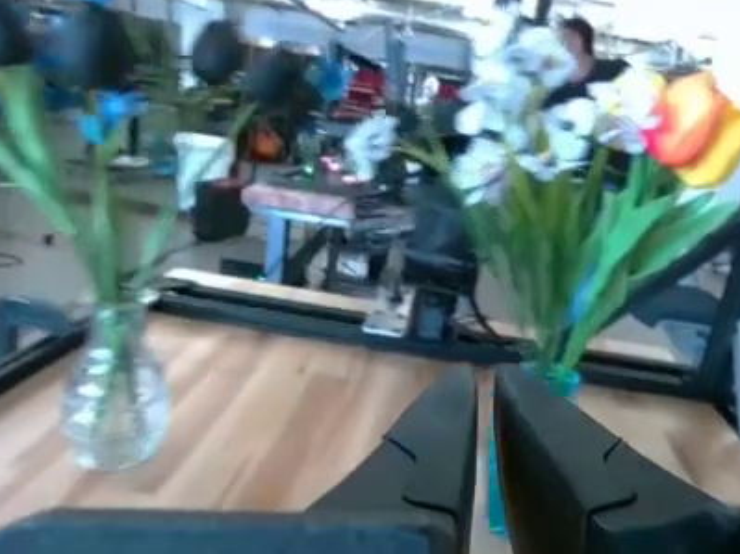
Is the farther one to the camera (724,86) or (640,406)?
(640,406)

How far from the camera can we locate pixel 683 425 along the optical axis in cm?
64.1

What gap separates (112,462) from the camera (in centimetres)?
46.8

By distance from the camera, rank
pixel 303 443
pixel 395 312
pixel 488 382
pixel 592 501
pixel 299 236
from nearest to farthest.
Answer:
pixel 592 501, pixel 488 382, pixel 303 443, pixel 395 312, pixel 299 236

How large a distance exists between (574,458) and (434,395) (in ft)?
0.086

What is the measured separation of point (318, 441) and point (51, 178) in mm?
293

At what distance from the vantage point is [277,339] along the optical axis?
29.47 inches

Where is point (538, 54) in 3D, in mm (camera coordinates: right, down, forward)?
(88, -116, 307)

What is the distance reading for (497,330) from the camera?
80.0cm

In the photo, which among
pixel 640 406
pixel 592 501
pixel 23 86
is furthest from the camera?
pixel 640 406

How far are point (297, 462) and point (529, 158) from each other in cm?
32.6

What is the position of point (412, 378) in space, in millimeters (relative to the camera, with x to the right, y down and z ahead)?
(50, 117, 686)

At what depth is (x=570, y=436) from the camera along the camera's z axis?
2.88 inches

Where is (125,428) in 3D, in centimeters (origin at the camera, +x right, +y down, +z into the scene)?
(-18.1, 11.4, 46.5)

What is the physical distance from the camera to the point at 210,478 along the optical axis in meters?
0.473

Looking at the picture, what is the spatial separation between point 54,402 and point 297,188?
142.0 centimetres

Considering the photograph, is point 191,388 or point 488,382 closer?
point 488,382

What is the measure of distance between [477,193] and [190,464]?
323 mm

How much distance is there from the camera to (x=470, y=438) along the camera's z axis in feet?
0.243

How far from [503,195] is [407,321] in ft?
1.497

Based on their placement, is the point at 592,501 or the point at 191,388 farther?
the point at 191,388

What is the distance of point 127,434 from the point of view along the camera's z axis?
467 mm

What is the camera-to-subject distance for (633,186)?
12.49 inches
